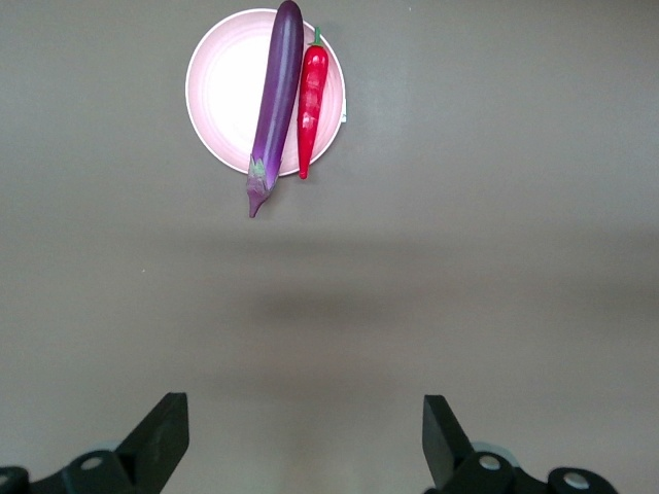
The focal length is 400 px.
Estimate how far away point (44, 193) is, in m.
0.54
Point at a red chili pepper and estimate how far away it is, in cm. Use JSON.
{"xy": [316, 59], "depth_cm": 47.4}
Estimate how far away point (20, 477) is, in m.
0.10
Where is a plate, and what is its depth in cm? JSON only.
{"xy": [224, 77], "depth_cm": 50.7}
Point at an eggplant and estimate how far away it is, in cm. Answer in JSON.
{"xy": [286, 38], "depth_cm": 43.8}
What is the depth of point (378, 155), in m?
0.54
